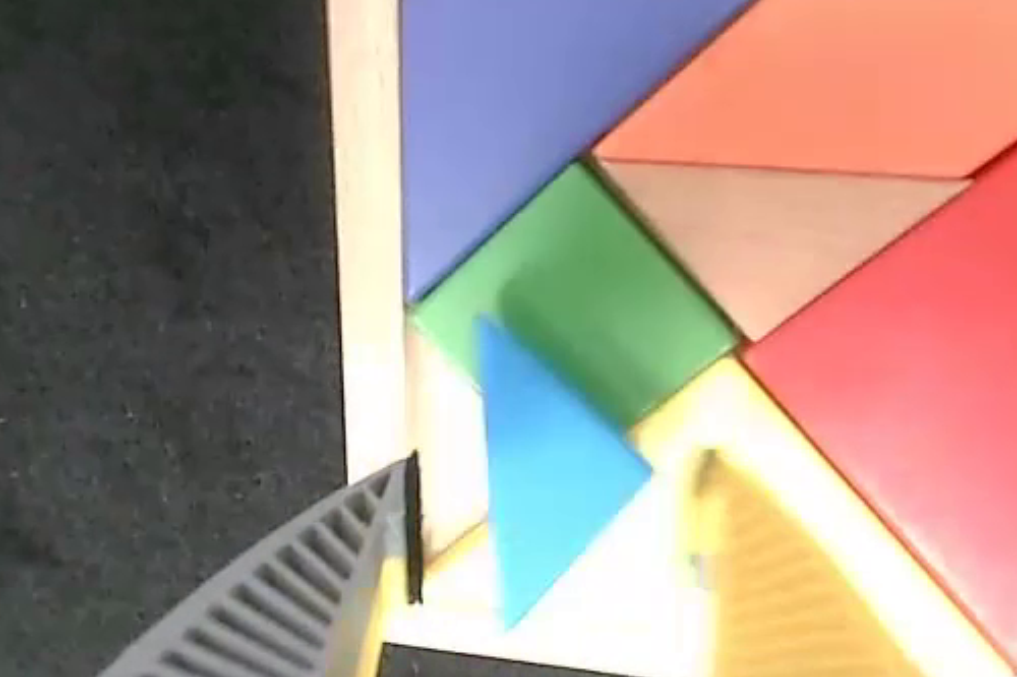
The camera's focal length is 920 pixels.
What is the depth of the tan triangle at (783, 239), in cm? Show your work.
True size ≈ 2.1 cm
Edges: (779, 321), (788, 171)
Apparent size = √((788 - 779)² + (321 - 171)²) = 150 px
Distance from the camera = focal length × true size / apparent size = 920 × 2.1 / 150 = 12.9 cm
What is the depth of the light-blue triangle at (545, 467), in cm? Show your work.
True size ≈ 2.1 cm
Edges: (486, 472), (643, 461)
Apparent size = √((643 - 486)² + (472 - 461)²) = 157 px
Distance from the camera = focal length × true size / apparent size = 920 × 2.1 / 157 = 12.3 cm
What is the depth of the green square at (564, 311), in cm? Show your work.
True size ≈ 3.5 cm
Edges: (494, 235), (654, 409)
Apparent size = √((654 - 494)² + (409 - 235)²) = 236 px
Distance from the camera = focal length × true size / apparent size = 920 × 3.5 / 236 = 13.6 cm
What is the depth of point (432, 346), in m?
0.146
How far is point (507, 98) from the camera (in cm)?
12.9
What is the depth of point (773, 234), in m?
0.128
